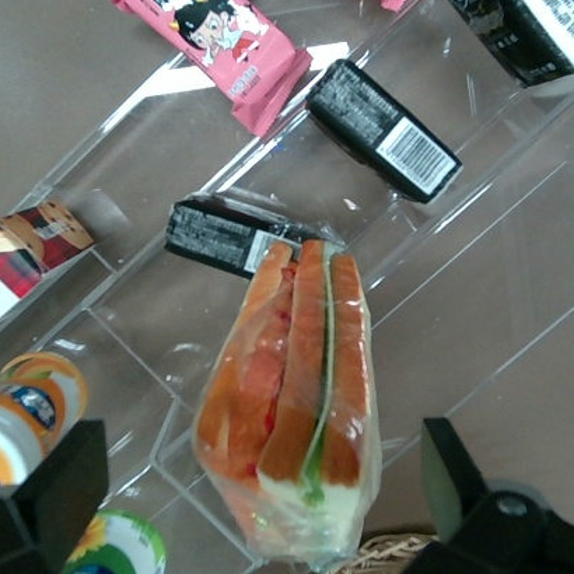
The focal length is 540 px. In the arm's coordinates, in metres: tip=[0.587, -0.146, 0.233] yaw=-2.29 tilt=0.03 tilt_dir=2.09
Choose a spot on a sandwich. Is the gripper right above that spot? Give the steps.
Sandwich: at (293, 392)
Going straight down, the gripper lands at: (269, 424)
Offset right in the picture ≈ 0.007 m
Offset up in the picture ≈ 0.006 m
Picture right, in the arm's axes = (cos(yaw), sin(yaw)) = (cos(-2.29), sin(-2.29)) = (-0.659, -0.752)
Picture up, in the arm's axes = (-sin(yaw), cos(yaw)) = (0.752, -0.659)
Move = offset right × picture right + offset up × picture up = 0.007 × (-0.659, -0.752) + 0.006 × (0.752, -0.659) = (0.000, -0.009) m
New position = tip + move = (0.587, -0.146) + (0.000, -0.009) = (0.587, -0.155) m
Length of the move = √(0.000² + (-0.009)²) = 0.009 m
Lined up (within 0.02 m)? 0.009 < 0.02, so yes
